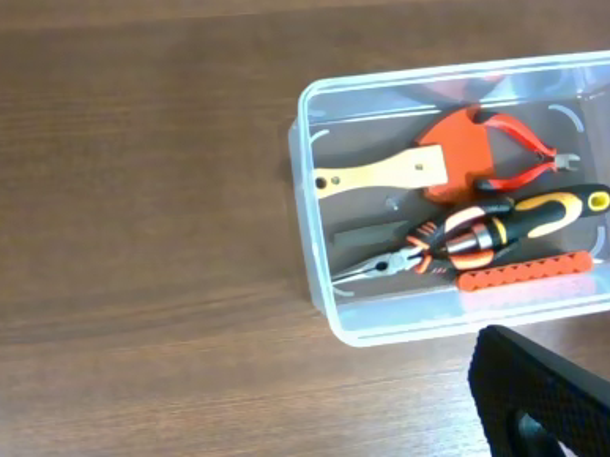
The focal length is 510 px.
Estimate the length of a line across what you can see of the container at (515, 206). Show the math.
Real size: about 19.3 cm
Endpoints: (499, 62), (529, 322)
Size in the image = sqrt((529 - 499)^2 + (322 - 62)^2) = 262 px
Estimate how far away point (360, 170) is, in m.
0.442
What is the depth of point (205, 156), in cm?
45.0
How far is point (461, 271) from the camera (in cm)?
44.5
